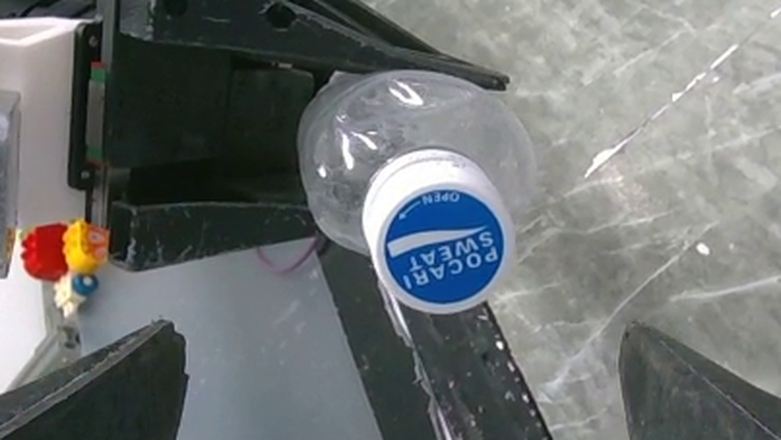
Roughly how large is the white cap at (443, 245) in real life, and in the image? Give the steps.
Actual size ≈ 3.5 cm
Endpoints: (412, 152), (464, 308)
Apparent size = √((464 - 412)² + (308 - 152)²) = 164 px
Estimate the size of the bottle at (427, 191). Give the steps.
Actual size ≈ 6.1 cm
Endpoints: (307, 191), (533, 191)
Apparent size = 533 - 307 = 226 px
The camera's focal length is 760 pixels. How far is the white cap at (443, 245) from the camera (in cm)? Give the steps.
Distance from the camera = focal length × actual size / apparent size = 760 × 3.5 / 164 = 16.2 cm
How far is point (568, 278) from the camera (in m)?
0.463
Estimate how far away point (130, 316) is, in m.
0.812
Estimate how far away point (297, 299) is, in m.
0.627
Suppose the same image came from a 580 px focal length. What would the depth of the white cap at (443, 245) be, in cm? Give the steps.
Distance from the camera = focal length × actual size / apparent size = 580 × 3.5 / 164 = 12.4 cm
